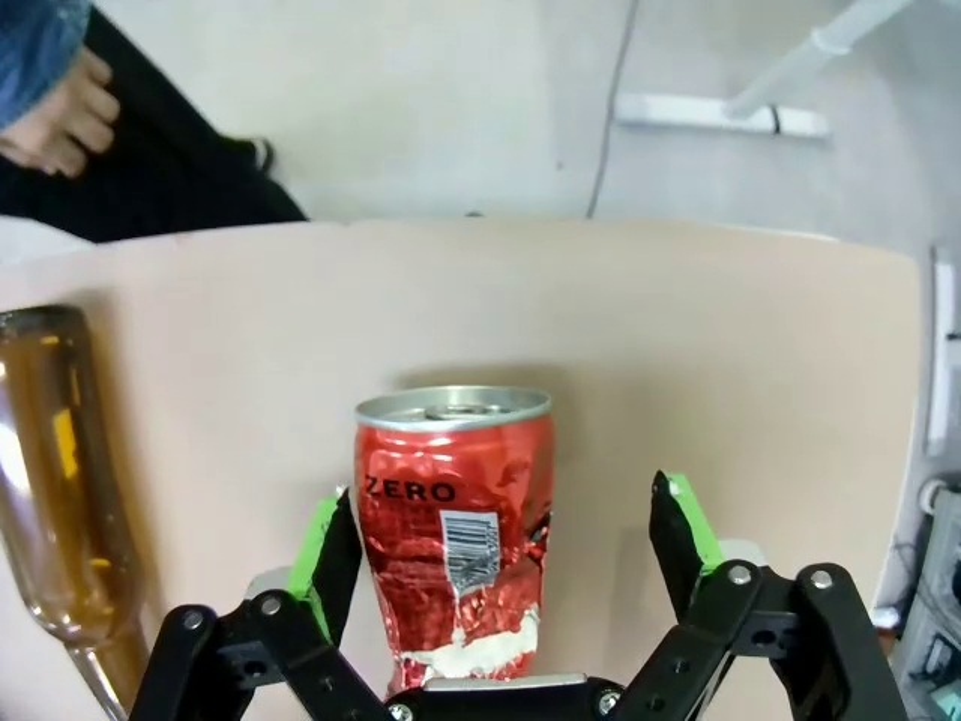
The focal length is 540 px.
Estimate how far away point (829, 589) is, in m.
0.081
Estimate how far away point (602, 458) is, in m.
0.159
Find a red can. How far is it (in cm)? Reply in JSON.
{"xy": [452, 558], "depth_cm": 12.6}
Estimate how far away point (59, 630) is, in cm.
14.0
